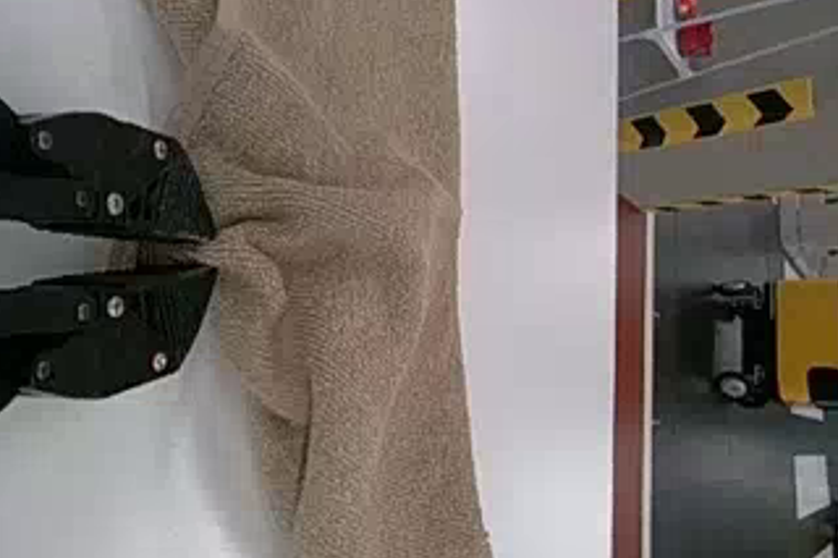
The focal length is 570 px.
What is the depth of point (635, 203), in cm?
265.3
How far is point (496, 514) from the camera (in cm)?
33.3
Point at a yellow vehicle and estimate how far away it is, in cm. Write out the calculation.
Pixel: (820, 334)
Edge pixels: (790, 282), (794, 405)
Size in pixels = √((794 − 790)² + (405 − 282)²) = 123 px
True size ≈ 71.9 cm
Depth = focal length × true size ÷ size in pixels = 570 × 71.9 ÷ 123 = 333.2 cm
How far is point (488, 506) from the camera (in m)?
0.33
